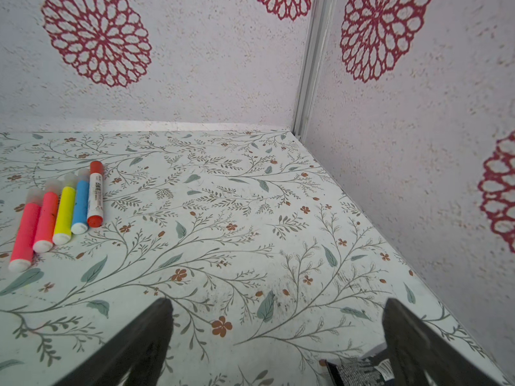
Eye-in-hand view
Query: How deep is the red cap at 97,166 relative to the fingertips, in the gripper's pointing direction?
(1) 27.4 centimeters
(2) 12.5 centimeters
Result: 1
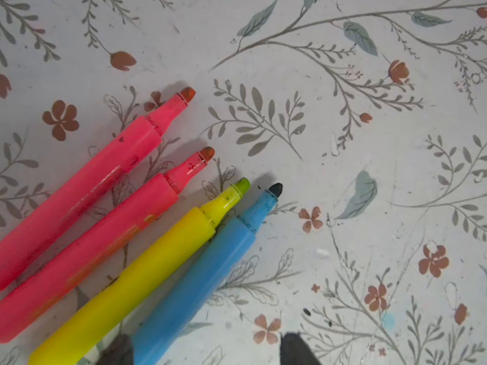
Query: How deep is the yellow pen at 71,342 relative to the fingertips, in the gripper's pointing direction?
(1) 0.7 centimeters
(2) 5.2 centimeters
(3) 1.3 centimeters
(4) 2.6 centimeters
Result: 4
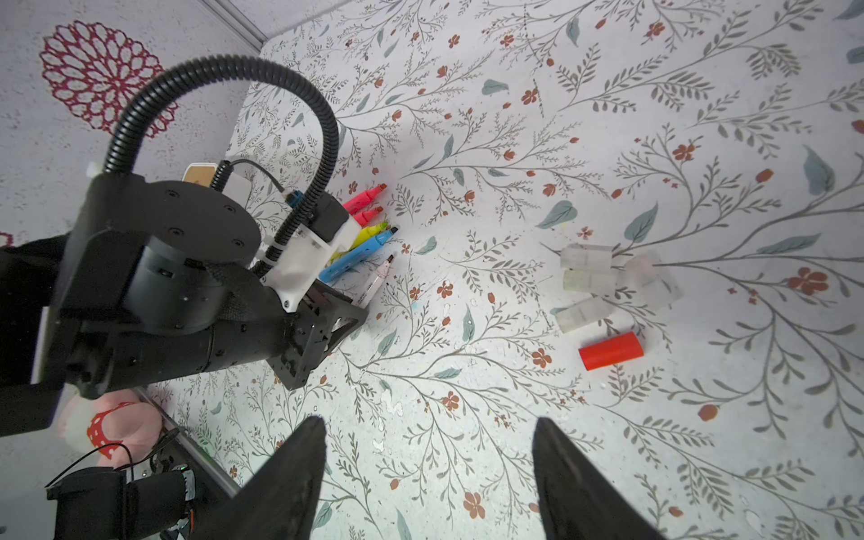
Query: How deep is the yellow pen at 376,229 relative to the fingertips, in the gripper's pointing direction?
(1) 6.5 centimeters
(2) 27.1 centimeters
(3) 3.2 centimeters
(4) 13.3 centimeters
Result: 2
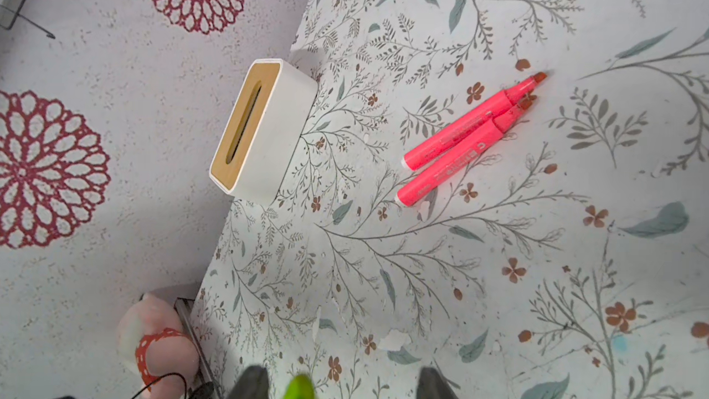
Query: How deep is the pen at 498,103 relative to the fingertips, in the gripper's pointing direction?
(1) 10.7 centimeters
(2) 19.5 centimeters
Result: 2
